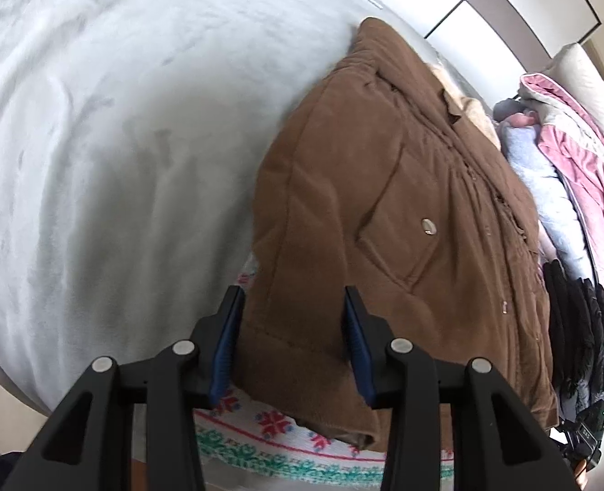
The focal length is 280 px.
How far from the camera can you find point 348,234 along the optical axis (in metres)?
0.155

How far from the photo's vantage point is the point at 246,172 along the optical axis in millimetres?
152

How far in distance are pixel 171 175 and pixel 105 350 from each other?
0.289ft

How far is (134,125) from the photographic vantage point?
123 millimetres

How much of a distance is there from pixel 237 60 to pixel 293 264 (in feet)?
0.592

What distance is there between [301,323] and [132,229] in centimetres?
8.3

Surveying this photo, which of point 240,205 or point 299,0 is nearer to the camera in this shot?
point 240,205

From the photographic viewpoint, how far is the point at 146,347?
3.69 inches

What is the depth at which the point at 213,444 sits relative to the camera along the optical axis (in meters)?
0.087

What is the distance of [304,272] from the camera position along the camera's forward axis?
0.391 feet

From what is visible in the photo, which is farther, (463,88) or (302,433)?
(463,88)

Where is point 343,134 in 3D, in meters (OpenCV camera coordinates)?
(0.029, -0.077, 0.181)

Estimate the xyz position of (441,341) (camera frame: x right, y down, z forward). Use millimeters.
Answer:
(91, 63, 159)

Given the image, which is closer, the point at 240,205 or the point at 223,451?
the point at 223,451

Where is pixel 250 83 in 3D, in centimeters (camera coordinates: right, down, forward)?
(-3.9, -12.4, 18.6)

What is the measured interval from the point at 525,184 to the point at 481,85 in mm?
1773

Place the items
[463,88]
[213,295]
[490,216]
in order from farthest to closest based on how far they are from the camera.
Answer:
[463,88] → [490,216] → [213,295]

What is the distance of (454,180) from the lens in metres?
0.279

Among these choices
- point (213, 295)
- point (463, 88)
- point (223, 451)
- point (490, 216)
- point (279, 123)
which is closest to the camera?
point (223, 451)

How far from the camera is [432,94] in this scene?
0.381 metres

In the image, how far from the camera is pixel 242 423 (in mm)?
94

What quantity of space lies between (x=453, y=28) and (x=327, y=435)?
2374mm

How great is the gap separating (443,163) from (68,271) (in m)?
0.344
